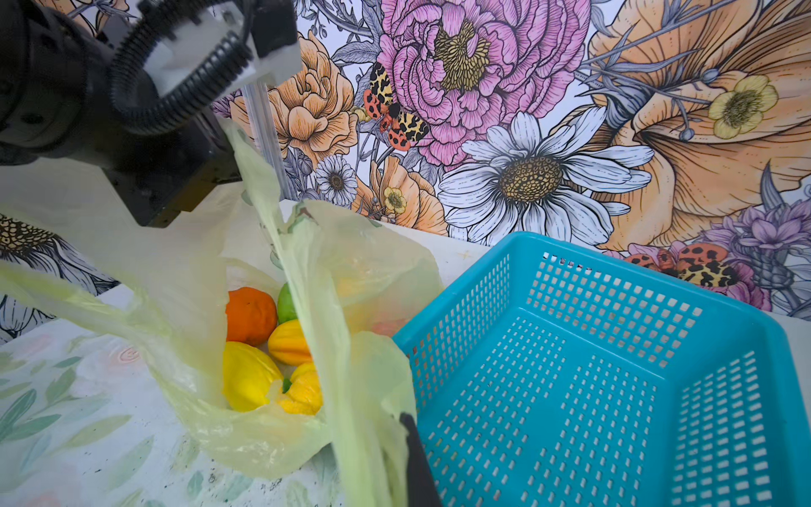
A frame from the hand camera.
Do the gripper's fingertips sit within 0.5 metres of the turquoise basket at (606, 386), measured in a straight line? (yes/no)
Yes.

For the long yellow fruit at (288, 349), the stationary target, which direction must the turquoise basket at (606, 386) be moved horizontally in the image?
Left.

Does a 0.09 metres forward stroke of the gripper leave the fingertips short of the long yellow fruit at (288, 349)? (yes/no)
Yes.

